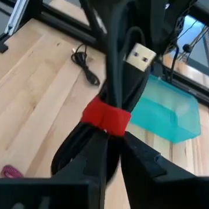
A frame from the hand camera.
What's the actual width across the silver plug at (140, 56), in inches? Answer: ~0.5 inches
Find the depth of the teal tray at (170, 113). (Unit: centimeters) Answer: ~53.0 centimeters
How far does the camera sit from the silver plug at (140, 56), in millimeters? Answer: ~103 millimeters
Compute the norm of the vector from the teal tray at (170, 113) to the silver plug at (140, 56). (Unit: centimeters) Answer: ~46.8 centimeters
